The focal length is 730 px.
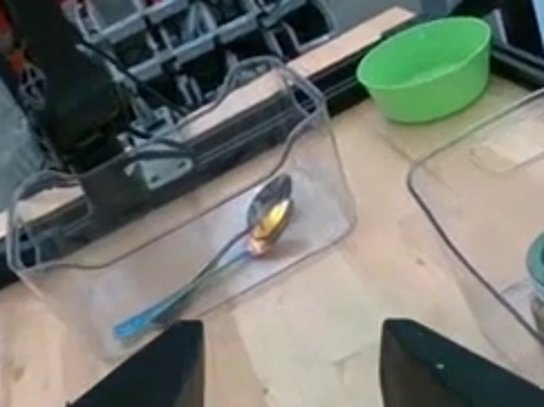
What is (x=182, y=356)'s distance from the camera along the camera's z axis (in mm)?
89

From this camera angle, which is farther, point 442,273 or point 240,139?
point 240,139

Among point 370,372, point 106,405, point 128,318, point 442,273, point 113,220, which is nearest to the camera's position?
point 106,405

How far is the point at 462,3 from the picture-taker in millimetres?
713

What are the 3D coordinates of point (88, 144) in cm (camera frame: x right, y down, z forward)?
(-17.7, -5.7, 68.9)

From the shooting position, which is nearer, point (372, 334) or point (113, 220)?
point (372, 334)

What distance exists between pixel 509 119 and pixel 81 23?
6.048ft

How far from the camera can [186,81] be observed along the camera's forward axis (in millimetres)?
2307

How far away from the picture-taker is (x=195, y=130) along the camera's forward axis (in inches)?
30.35

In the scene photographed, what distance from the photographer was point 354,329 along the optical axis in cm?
47.2

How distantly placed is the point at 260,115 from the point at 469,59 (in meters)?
0.221

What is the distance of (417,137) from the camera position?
2.068 feet

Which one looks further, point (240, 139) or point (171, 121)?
point (171, 121)

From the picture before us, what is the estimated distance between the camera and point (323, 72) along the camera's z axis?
763 mm

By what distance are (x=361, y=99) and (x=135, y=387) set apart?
0.670 m

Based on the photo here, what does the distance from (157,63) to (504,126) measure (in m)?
1.776

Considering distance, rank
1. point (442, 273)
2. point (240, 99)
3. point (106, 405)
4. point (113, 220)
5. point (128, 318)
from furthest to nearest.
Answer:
1. point (240, 99)
2. point (113, 220)
3. point (128, 318)
4. point (442, 273)
5. point (106, 405)

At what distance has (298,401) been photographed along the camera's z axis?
0.439 meters

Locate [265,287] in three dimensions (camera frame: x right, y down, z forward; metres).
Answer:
(-0.006, 0.063, 0.543)

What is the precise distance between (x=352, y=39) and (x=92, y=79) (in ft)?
1.089

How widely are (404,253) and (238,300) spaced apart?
12.6 centimetres

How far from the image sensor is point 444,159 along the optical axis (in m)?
0.591

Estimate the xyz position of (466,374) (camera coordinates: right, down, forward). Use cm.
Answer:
(2.2, 2.0, 8.5)
